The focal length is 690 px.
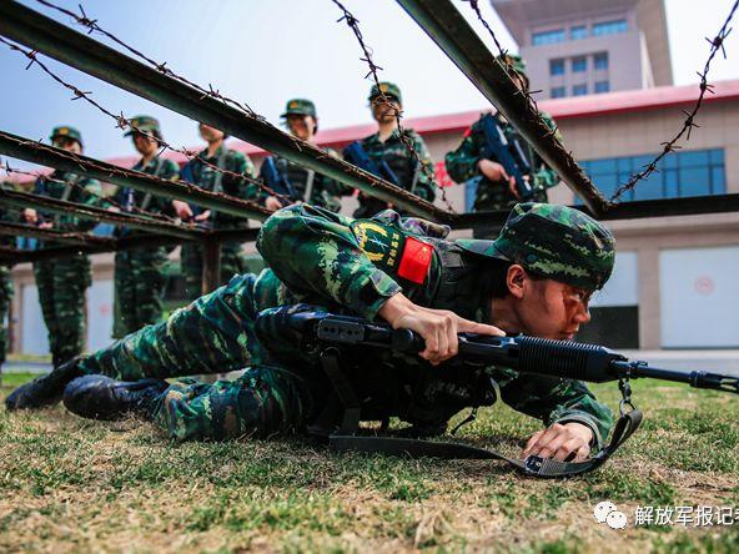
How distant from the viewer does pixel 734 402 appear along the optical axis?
4099mm

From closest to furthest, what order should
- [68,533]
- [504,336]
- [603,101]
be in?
1. [68,533]
2. [504,336]
3. [603,101]

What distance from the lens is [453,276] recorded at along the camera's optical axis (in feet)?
7.67

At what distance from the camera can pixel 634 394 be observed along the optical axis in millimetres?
4745

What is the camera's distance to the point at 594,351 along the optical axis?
1.84 m

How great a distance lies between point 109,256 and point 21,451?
21237 mm

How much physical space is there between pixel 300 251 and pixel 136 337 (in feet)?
4.35

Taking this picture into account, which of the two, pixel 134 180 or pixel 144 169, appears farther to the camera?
pixel 144 169

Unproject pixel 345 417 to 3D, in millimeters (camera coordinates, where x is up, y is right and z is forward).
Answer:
(-471, -81, 2302)

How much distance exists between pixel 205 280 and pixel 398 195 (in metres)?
1.72

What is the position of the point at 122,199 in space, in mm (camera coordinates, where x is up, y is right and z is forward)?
(731, -2310, 6466)

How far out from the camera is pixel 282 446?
7.65 ft

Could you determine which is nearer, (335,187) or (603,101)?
(335,187)

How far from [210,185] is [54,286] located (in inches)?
69.9

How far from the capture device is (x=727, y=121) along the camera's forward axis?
54.9 feet

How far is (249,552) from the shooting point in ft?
4.16

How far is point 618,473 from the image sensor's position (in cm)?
193

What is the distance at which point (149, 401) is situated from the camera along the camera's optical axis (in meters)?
2.88

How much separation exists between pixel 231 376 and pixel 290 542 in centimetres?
467

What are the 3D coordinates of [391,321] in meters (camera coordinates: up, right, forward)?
(-0.13, 0.06, 1.98)

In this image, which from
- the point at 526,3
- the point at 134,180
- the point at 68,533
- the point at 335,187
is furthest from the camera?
the point at 526,3

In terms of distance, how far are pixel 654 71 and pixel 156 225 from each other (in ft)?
174

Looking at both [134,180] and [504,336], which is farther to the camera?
[134,180]
